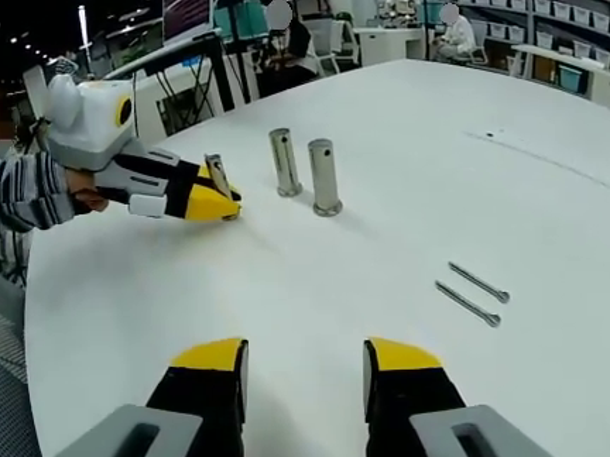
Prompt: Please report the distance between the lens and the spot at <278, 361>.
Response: About 15.8 centimetres.

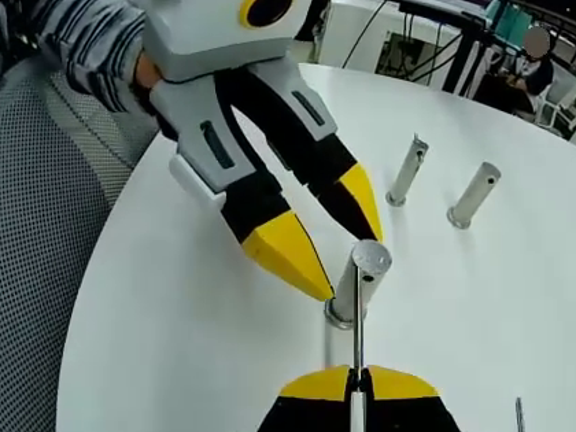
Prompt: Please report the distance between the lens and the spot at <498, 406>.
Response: About 12.2 centimetres.

